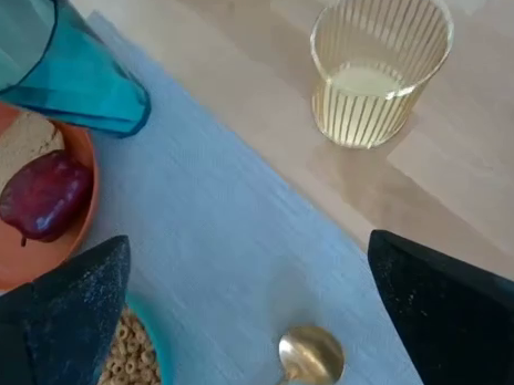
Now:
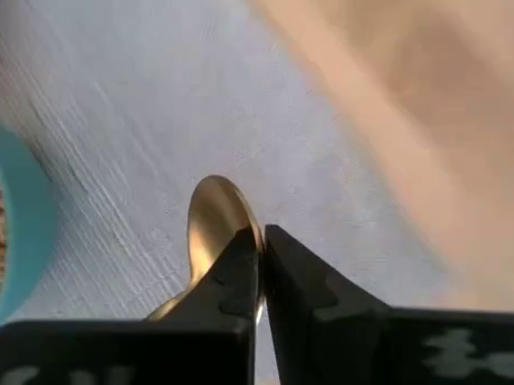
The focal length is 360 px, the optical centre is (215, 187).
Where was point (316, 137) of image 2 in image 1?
[339, 268]
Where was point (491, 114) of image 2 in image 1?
[451, 241]
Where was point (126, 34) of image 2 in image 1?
[195, 210]
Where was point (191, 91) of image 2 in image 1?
[246, 245]
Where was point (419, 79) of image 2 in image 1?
[399, 222]
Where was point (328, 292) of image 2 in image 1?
on the gripper
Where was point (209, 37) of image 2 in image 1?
[254, 207]
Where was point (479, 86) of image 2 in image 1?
[438, 224]
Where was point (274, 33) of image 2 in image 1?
[297, 201]
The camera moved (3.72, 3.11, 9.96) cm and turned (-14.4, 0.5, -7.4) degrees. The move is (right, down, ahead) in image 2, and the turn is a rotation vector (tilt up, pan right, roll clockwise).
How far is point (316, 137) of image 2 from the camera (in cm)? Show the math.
Same point in image 1: (339, 268)
Lens distortion: small
With the camera's turn undone = (339, 268) rotated by (14.4, -0.5, 7.4) degrees = (327, 191)
Disparity in y = 191 − 137 = 54 px
Pixels from centre = 191 − 187 = 4 px
Depth = (focal length × move down − pixels from centre × move ahead) / disparity = (360 × 3.11 − 4 × 9.96) / 54 = (1119.6 − 39.84) / 54 = 1079.76 / 54 = 20.0 cm
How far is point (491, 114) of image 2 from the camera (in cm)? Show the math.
Same point in image 1: (451, 241)
Lens distortion: small
With the camera's turn undone = (451, 241) rotated by (14.4, -0.5, 7.4) degrees = (440, 179)
Disparity in y = 179 − 114 = 65 px
Pixels from centre = 179 − 187 = -8 px
Depth = (focal length × move down − pixels from centre × move ahead) / disparity = (360 × 3.11 − (-8) × 9.96) / 65 = (1119.6 − (-79.68)) / 65 = 1199.28 / 65 = 18.5 cm
